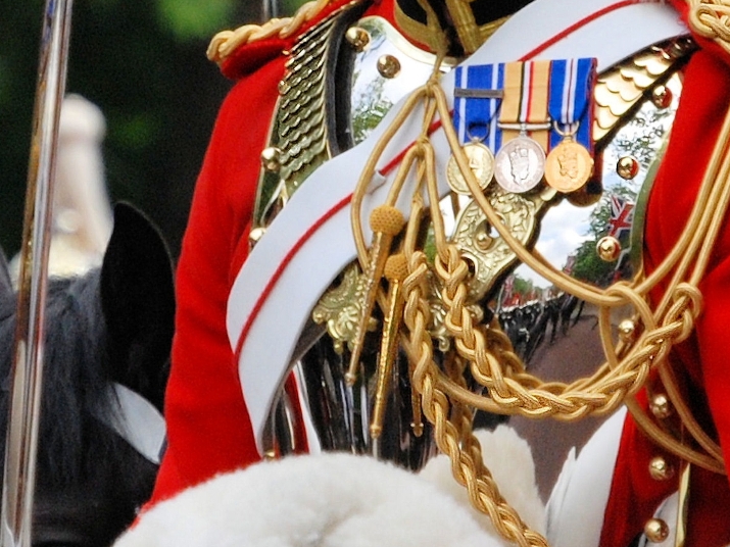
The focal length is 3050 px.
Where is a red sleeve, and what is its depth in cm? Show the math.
Pixel: (215, 271)
Edges: (179, 492), (256, 43)
Apparent size = sqrt((256 - 179)**2 + (492 - 43)**2) = 456 px
Actual size ~ 35.3 cm
Distance = focal length * actual size / apparent size = 3050 * 35.3 / 456 = 236.1 cm
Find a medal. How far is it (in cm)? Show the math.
Pixel: (568, 125)
Edges: (567, 193), (574, 59)
Apparent size = sqrt((574 - 567)**2 + (193 - 59)**2) = 134 px
Actual size ~ 9.5 cm
Distance = focal length * actual size / apparent size = 3050 * 9.5 / 134 = 216.2 cm
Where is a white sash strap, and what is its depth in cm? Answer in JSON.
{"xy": [329, 186], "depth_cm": 224.5}
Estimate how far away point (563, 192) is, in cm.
215.7
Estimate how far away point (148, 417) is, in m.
2.811
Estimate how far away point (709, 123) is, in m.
2.148
